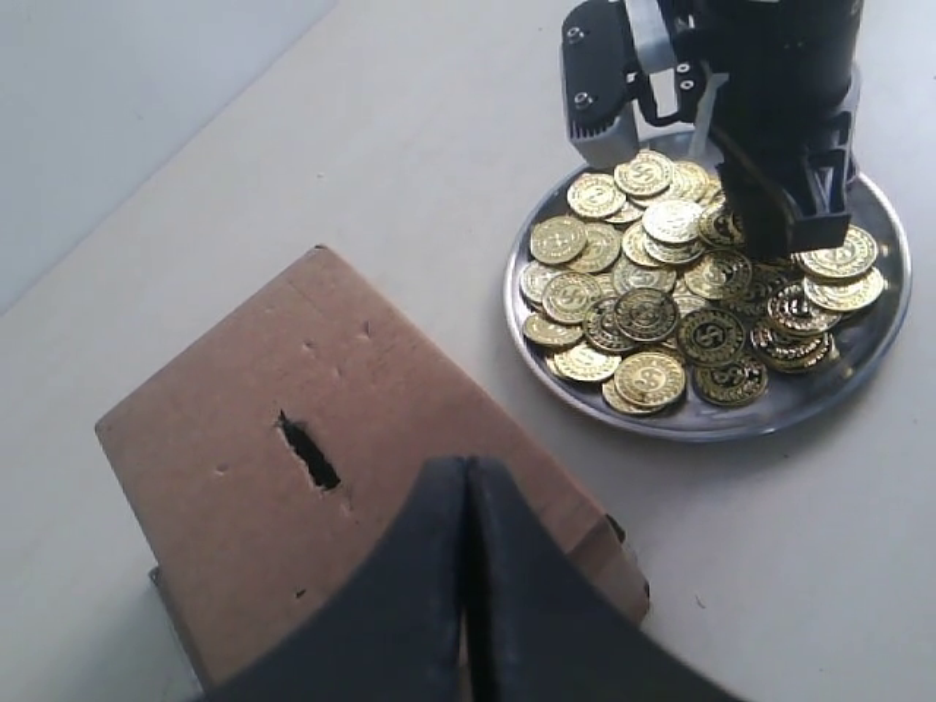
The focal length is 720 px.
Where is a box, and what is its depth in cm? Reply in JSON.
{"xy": [255, 533], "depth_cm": 26.8}
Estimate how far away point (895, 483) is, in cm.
30.9
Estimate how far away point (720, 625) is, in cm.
29.9
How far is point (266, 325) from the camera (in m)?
0.323
